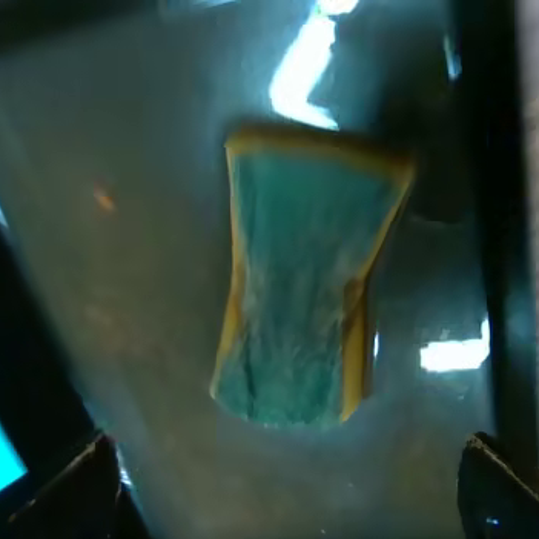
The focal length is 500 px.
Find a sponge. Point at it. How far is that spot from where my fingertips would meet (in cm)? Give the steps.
Where the fingertips would meet: at (284, 457), depth ≈ 9.5 cm
Sponge: at (298, 277), depth ≈ 15.3 cm
Ahead = object depth − fingertip depth = 15.3 − 9.5 = 5.8 cm
Right of the fingertips ≈ 0.4 cm
Down from the fingertips ≈ -3.4 cm
Straight-line distance = √(ahead² + right² + down²) = √(5.8² + 0.4² + (-3.4)²) = 6.7 cm
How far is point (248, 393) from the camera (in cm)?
17.3
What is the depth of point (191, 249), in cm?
18.5
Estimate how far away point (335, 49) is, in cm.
14.9
